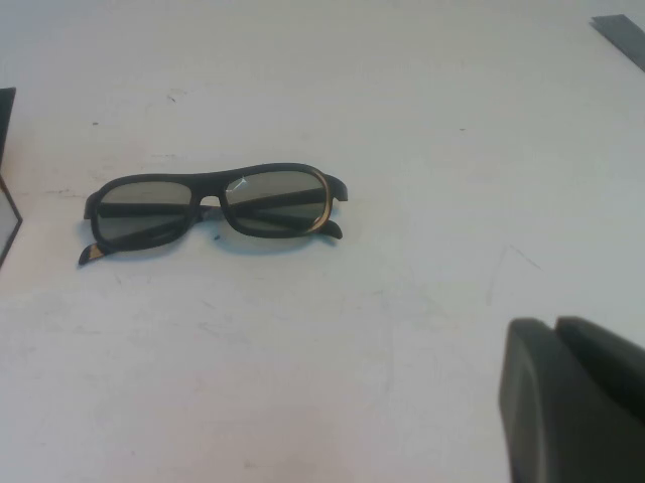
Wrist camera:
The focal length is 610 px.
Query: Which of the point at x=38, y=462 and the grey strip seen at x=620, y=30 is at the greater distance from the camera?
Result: the grey strip seen at x=620, y=30
